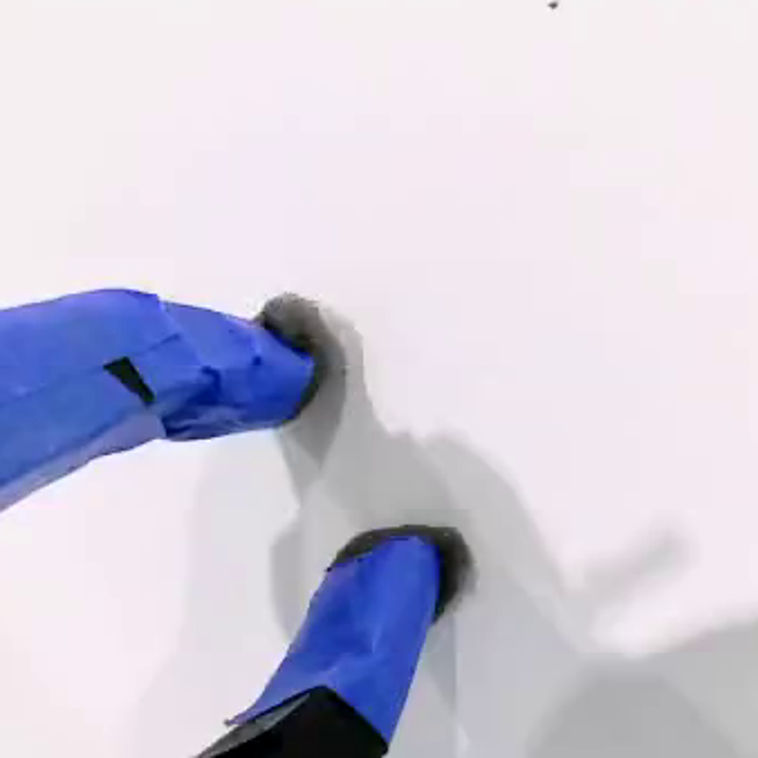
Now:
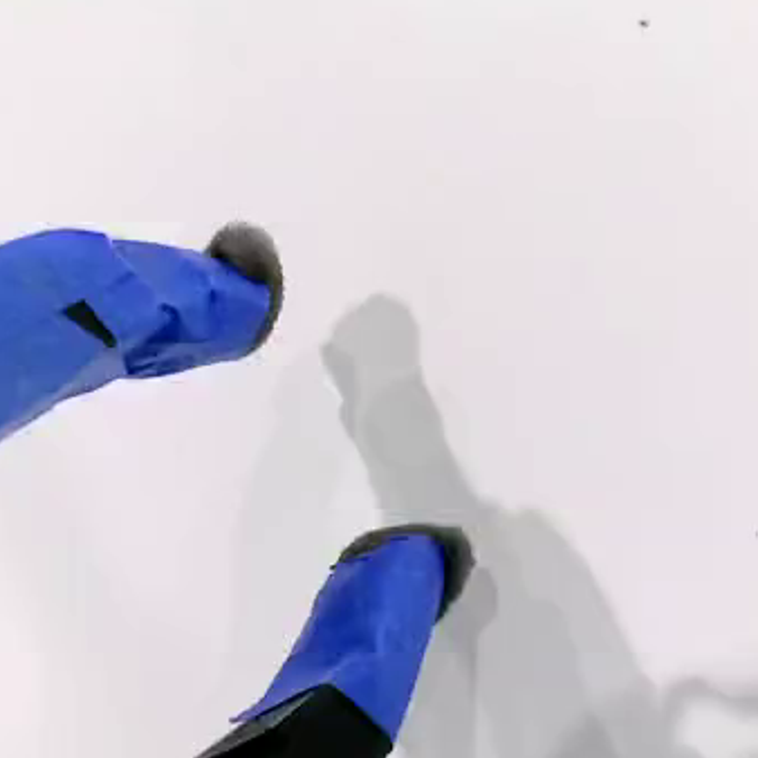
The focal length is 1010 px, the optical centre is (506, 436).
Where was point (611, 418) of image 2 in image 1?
[603, 408]
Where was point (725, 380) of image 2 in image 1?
[720, 343]
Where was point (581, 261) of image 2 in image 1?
[537, 249]
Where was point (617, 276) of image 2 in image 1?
[580, 258]
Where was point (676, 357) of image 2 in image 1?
[661, 330]
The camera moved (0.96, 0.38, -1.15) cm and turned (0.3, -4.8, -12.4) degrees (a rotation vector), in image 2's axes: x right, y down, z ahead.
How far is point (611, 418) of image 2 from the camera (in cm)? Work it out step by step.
In image 1: (603, 408)
Lens distortion: small
Corrected for the turn = (603, 408) rotated by (-0.3, 4.8, 12.4) degrees = (692, 444)
Parallax in x = 692 - 611 = 81 px
Pixels from centre = 692 - 506 = 186 px
Depth = (focal length * move right - pixels from centre * move ahead) / parallax = (1010 * 0.96 - 186 * (-1.15)) / 81 = (969.6 - (-213.9)) / 81 = 1183.5 / 81 = 14.6 cm
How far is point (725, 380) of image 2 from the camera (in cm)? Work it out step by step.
In image 1: (720, 343)
Lens distortion: small
Corrected for the turn = (720, 343) rotated by (-0.3, 4.8, 12.4) degrees = (824, 405)
Parallax in x = 824 - 725 = 99 px
Pixels from centre = 824 - 506 = 318 px
Depth = (focal length * move right - pixels from centre * move ahead) / parallax = (1010 * 0.96 - 318 * (-1.15)) / 99 = (969.6 - (-365.7)) / 99 = 1335.3 / 99 = 13.5 cm
